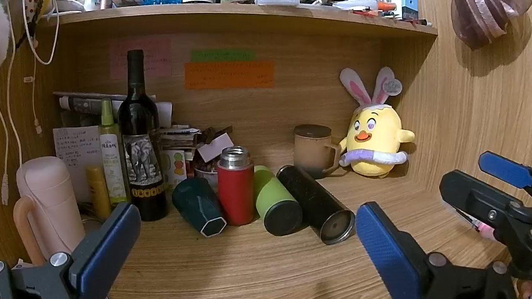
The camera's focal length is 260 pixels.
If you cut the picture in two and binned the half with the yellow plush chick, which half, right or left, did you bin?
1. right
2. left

1.

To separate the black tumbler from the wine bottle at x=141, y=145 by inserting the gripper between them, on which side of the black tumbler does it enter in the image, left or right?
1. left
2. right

1.

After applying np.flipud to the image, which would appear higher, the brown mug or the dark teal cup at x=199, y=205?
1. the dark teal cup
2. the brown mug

1.

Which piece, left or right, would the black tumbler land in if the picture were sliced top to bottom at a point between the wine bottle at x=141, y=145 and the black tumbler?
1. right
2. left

1.

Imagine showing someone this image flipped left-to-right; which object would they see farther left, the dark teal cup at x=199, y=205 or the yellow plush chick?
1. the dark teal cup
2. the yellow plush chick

2.

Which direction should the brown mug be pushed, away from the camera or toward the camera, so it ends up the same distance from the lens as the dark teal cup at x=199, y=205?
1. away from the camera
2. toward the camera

2.

